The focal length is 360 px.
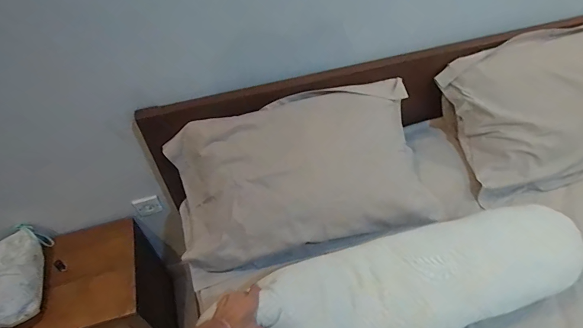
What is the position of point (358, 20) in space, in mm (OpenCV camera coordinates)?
(216, -462, 1181)

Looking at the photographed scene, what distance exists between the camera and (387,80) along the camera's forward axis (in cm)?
106.1

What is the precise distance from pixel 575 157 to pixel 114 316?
4.514ft

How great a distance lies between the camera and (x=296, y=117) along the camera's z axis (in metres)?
0.967

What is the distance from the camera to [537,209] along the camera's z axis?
2.743 feet

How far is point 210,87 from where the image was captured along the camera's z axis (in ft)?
3.334

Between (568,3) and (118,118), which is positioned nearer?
(118,118)

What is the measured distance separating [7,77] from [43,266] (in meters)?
0.662

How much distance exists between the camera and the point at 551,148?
1.013m

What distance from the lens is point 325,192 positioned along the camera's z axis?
923 millimetres

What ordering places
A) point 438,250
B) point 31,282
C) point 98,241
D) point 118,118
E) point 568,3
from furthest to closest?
point 568,3 > point 98,241 > point 31,282 > point 118,118 > point 438,250

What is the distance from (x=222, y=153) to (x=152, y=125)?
0.199 metres

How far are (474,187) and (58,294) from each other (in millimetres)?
1258

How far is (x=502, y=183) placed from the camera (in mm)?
1082

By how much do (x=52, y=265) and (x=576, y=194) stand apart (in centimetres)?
156.6

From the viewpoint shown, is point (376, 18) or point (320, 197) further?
point (376, 18)

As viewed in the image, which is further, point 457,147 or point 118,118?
point 457,147

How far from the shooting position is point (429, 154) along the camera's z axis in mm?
1163

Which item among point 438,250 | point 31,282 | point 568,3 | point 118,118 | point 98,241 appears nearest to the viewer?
point 438,250

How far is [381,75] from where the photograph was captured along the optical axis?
1.061m

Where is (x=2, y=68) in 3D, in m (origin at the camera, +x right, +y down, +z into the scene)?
(-0.484, -0.159, 0.589)

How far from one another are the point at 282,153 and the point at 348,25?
1.728ft

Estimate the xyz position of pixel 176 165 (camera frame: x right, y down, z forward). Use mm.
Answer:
(-319, 4, 989)
